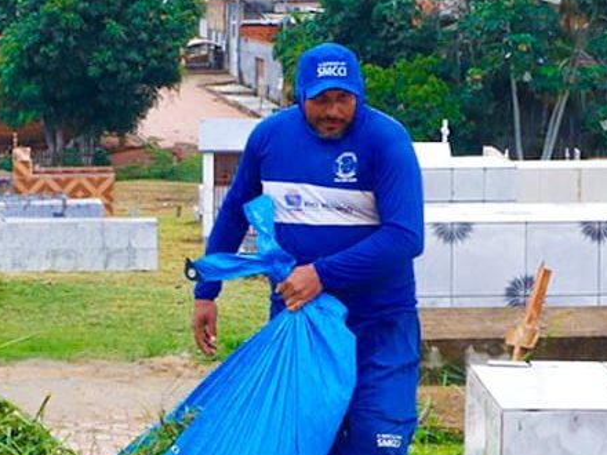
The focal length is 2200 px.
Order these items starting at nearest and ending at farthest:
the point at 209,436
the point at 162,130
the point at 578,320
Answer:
the point at 209,436 < the point at 578,320 < the point at 162,130

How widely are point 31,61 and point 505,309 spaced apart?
36685 millimetres

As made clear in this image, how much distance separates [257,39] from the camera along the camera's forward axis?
62.8 meters

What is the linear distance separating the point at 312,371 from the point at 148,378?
721 cm

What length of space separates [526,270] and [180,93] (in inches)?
1943

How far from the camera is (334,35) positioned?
4826cm

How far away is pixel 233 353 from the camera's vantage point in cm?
621

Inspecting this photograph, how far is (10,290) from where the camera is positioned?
18.5m

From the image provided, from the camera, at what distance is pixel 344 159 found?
6.26m

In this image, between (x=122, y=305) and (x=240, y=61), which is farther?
(x=240, y=61)

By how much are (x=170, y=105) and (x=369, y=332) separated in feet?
178

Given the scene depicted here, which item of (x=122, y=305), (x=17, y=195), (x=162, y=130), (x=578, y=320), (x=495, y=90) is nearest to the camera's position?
(x=578, y=320)

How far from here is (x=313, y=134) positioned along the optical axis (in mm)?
6321

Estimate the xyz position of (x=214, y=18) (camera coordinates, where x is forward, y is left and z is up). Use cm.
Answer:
(7013, 283, 666)

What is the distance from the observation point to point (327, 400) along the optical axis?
5.98 metres

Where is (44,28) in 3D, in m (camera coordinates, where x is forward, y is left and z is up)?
(47.82, 5.64, 4.37)

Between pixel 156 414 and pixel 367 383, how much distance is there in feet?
16.8

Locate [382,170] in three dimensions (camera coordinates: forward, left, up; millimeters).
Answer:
(6225, -221, 161)

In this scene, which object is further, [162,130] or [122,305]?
[162,130]

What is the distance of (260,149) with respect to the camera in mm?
6411

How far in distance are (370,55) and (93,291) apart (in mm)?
29615

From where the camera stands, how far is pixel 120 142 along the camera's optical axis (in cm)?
5262

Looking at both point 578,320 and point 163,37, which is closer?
point 578,320
